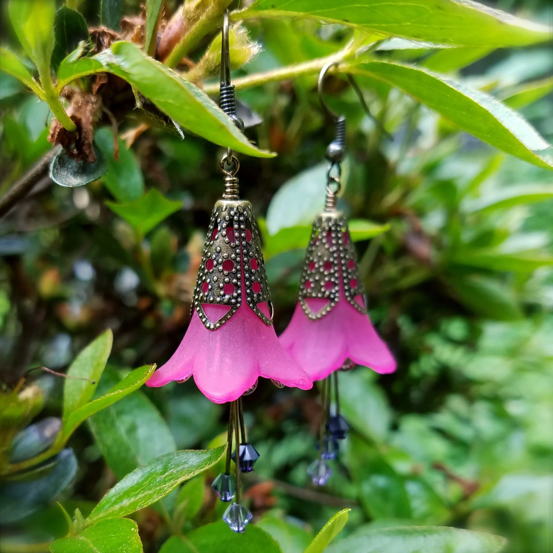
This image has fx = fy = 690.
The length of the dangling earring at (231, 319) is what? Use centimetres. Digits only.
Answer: 6.4
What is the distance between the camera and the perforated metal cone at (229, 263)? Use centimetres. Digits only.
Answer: 8.5
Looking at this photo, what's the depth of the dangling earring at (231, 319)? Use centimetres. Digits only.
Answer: 8.4
